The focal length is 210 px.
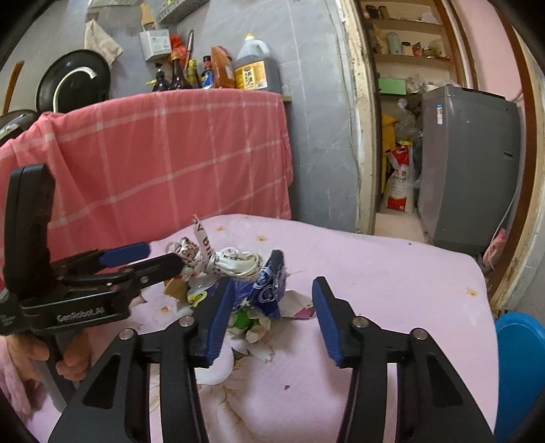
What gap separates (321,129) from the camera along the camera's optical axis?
585mm

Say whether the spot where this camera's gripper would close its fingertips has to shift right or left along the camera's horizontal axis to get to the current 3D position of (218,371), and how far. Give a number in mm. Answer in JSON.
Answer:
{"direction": "left", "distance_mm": 37}

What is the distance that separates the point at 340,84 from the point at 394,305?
59.9 centimetres

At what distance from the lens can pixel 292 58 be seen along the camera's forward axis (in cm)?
50.1

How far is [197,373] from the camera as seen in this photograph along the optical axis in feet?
0.38

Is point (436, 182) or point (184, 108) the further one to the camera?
point (436, 182)

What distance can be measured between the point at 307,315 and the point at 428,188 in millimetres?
1232

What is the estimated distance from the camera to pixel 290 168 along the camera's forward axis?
631mm

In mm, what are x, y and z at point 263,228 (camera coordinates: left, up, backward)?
(11, -2, -310)

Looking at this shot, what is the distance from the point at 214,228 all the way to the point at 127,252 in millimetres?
145

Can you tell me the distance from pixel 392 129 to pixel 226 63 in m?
1.22

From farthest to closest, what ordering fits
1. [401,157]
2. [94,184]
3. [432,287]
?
[401,157] > [94,184] > [432,287]

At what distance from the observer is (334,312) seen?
83 millimetres

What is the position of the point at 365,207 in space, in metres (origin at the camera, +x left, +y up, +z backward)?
(-0.314, 0.065, -0.644)

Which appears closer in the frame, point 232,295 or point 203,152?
point 232,295

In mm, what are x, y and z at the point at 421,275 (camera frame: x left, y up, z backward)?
(-159, -50, -175)

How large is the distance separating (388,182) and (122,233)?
1576mm

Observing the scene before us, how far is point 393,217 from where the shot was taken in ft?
4.18

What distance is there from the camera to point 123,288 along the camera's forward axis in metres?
0.10

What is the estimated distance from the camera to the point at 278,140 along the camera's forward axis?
54.3 cm

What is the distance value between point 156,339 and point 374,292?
17.9cm

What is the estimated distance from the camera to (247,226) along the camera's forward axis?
317 mm

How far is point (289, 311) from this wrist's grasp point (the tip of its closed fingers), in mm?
48

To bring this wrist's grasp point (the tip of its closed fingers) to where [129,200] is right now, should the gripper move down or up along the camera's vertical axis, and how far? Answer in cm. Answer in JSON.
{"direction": "up", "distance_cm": 7.6}

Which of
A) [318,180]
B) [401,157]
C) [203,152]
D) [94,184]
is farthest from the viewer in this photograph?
[401,157]

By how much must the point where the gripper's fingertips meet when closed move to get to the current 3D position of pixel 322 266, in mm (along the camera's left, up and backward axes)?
(-56, -7, -96)

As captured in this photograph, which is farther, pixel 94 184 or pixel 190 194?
pixel 190 194
